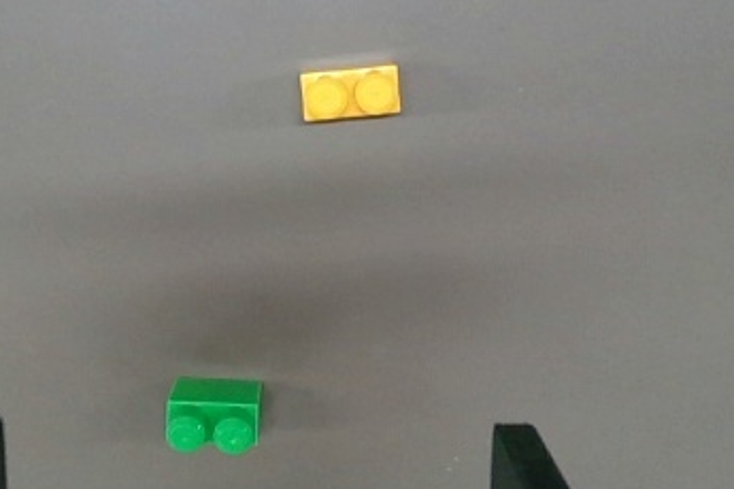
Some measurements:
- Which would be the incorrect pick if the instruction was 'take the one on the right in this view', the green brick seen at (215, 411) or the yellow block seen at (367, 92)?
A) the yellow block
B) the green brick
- B
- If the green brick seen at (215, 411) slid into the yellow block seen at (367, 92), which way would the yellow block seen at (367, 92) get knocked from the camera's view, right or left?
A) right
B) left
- A
